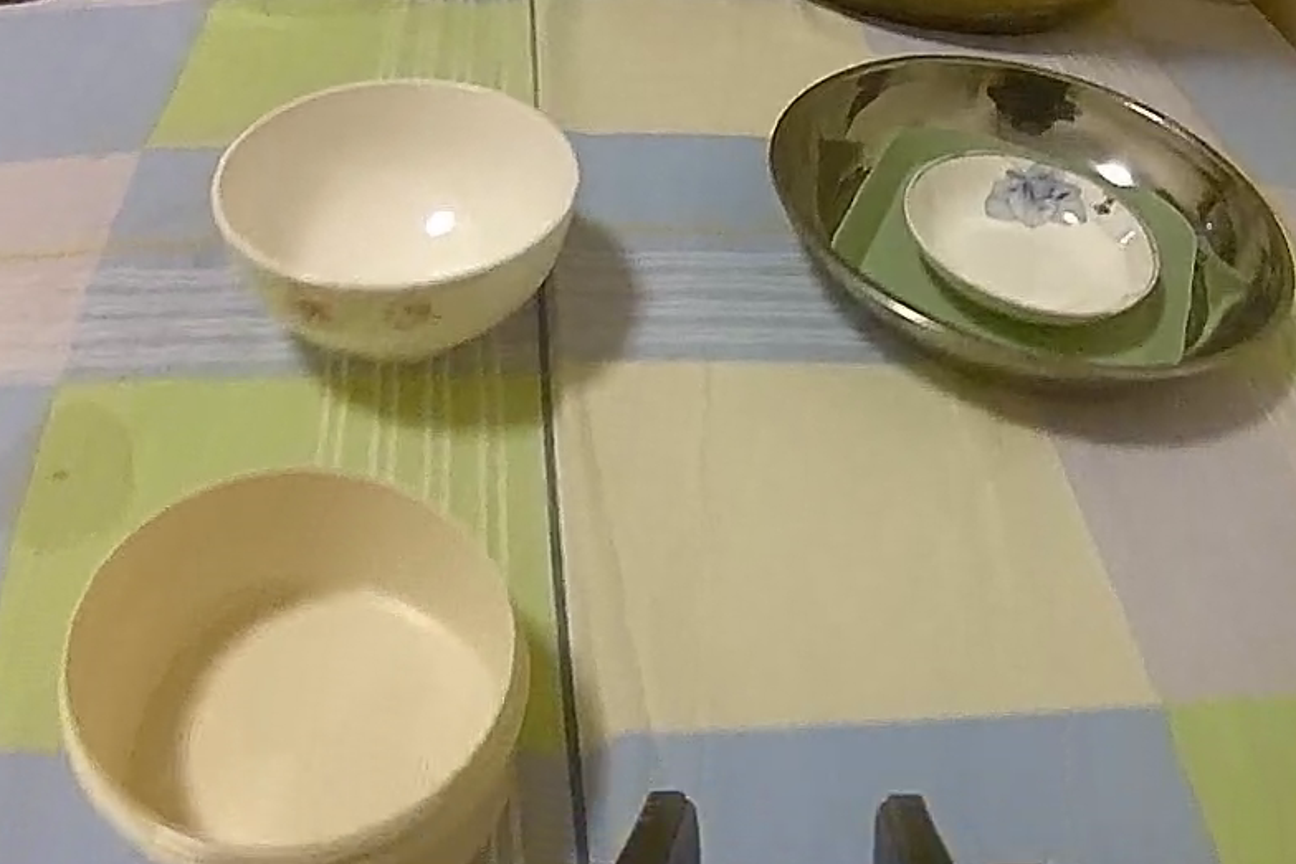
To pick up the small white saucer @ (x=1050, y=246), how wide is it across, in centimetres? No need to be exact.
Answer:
11 centimetres
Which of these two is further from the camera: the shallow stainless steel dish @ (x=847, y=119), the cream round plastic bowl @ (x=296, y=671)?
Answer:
My answer is the shallow stainless steel dish.
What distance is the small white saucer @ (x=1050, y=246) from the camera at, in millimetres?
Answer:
Depth: 499 millimetres.
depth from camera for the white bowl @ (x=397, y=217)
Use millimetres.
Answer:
It's about 429 millimetres away.
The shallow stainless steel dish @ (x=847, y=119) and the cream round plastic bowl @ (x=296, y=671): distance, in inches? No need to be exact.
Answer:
It comes to 13 inches.
